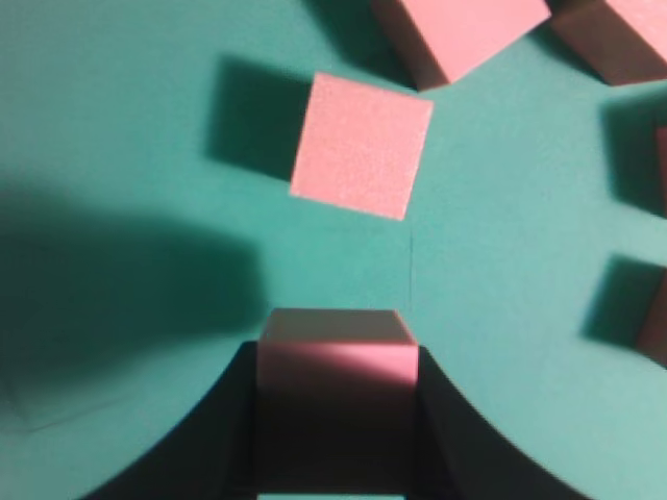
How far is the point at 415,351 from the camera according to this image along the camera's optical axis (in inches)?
3.77

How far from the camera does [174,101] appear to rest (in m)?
0.150

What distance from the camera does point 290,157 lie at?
0.511 feet

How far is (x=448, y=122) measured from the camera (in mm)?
160

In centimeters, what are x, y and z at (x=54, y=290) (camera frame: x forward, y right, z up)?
(15.6, -8.5, -1.8)

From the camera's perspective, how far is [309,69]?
0.152 metres

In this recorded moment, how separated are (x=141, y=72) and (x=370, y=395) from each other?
0.368 feet

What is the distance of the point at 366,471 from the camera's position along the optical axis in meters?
0.096

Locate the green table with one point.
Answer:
(500, 208)

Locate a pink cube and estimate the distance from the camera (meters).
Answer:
[336, 345], 0.094 meters

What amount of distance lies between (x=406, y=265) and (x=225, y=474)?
0.104 m

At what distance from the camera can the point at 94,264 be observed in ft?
0.512

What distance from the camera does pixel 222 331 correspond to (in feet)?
0.537

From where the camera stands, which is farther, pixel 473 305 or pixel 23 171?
pixel 473 305

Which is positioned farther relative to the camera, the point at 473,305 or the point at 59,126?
the point at 473,305

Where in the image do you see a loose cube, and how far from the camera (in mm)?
[362,144], 128 mm

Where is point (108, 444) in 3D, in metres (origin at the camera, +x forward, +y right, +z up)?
(0.167, -0.073, -0.069)

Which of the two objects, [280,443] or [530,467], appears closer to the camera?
[530,467]

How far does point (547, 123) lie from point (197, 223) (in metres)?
0.114
